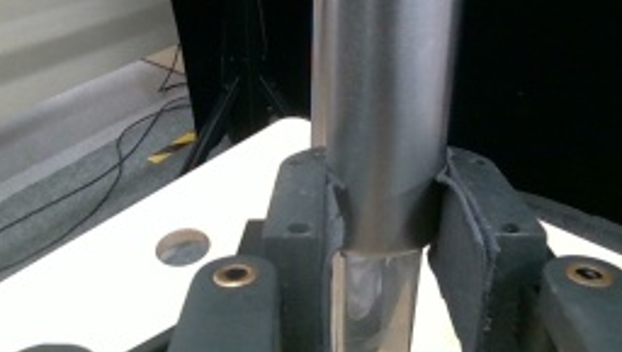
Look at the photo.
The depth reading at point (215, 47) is 153.9 cm.
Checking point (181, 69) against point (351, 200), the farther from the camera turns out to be point (181, 69).
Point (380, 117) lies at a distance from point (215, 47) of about 152.4 cm.
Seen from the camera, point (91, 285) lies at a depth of 45.9 cm.
